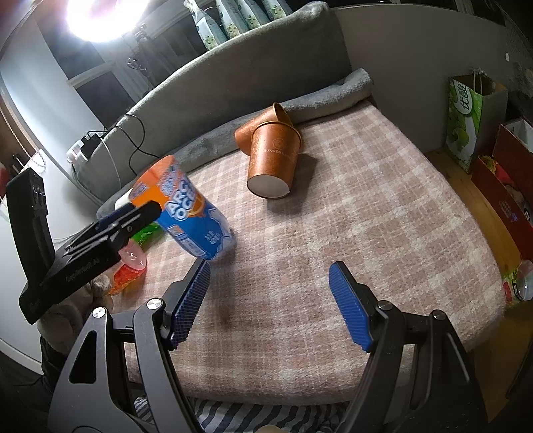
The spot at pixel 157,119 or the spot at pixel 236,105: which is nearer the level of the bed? the spot at pixel 236,105
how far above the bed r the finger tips 6.9 cm
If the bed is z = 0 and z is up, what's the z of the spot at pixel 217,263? 0.0 cm
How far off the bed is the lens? 18.0 cm
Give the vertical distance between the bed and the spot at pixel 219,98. 9.9 cm
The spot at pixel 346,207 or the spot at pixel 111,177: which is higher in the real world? the spot at pixel 111,177
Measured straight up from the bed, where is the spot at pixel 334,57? 8.9 cm
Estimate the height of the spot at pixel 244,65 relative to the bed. 13.7 cm
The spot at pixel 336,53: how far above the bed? 9.7 cm
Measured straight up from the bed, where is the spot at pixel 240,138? 4.6 cm
